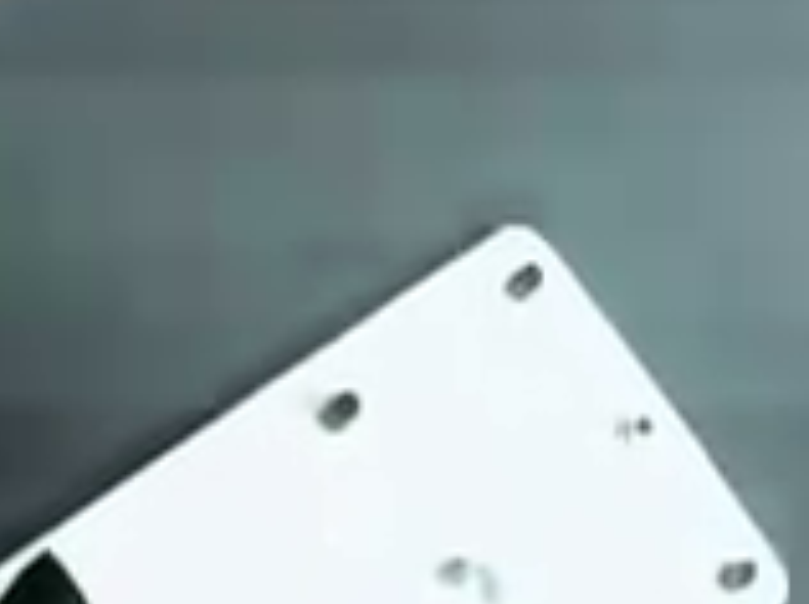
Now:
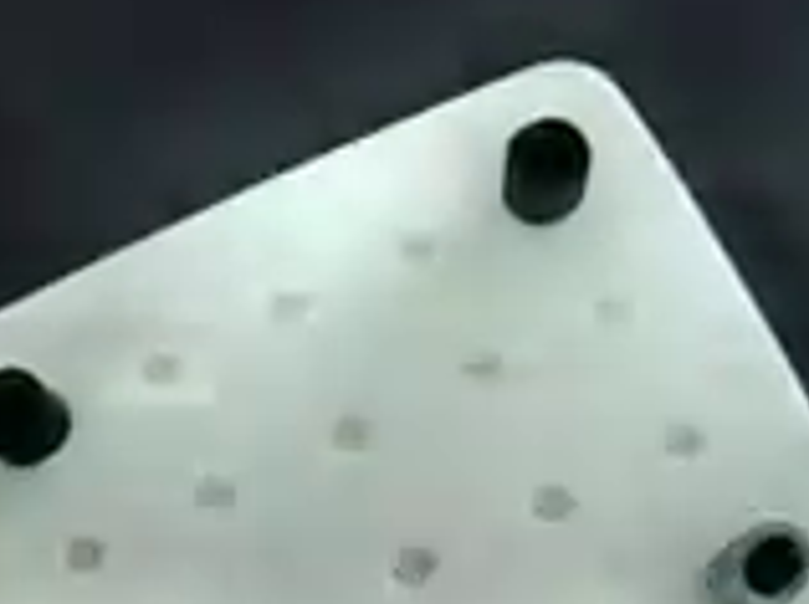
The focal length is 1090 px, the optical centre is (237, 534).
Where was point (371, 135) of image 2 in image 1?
[446, 268]
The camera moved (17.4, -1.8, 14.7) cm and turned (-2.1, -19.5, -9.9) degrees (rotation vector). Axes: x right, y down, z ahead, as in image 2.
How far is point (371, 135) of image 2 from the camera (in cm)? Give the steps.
Match in image 1: (446, 268)
Lens distortion: too large to triangulate
Estimated depth ≈ 15.1 cm
